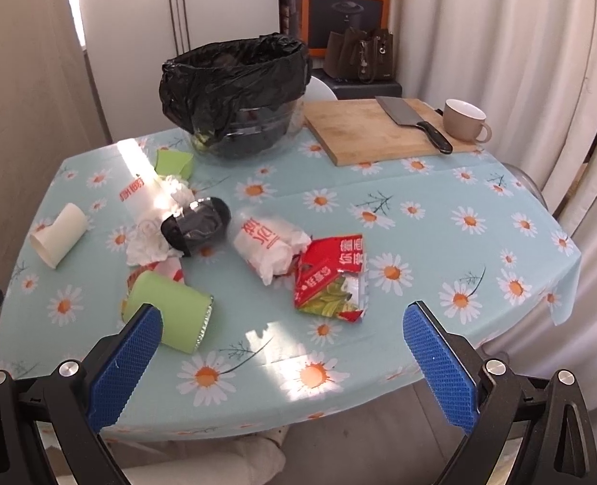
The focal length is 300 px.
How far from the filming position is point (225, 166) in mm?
494

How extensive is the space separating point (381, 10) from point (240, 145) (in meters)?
1.18

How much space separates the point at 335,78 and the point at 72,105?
1.14m

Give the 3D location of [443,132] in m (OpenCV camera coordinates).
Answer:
(0.331, -0.239, 0.575)

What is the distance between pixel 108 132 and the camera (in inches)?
51.80

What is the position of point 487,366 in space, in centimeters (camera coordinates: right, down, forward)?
(5.6, 3.7, 6.8)

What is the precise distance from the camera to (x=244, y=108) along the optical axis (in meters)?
0.39

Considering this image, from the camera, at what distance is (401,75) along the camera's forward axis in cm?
112.9

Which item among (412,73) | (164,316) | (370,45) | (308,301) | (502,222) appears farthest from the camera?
(412,73)

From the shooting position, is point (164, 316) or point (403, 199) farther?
point (403, 199)

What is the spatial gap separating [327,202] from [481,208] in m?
0.28

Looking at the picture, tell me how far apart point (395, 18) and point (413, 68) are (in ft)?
0.93

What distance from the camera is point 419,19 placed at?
0.88 m

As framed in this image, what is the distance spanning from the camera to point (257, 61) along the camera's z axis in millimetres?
521

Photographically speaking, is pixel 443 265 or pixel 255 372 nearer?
pixel 255 372

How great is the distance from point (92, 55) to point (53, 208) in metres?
1.15

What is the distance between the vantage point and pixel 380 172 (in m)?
0.49

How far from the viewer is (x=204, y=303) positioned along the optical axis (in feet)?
0.93

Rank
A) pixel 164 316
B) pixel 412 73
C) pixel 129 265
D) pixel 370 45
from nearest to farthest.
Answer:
pixel 164 316 → pixel 129 265 → pixel 370 45 → pixel 412 73

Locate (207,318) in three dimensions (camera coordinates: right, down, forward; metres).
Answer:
(-0.089, 0.077, 0.277)

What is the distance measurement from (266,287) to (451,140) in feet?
1.67

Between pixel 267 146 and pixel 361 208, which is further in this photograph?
pixel 267 146

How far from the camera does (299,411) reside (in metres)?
0.26
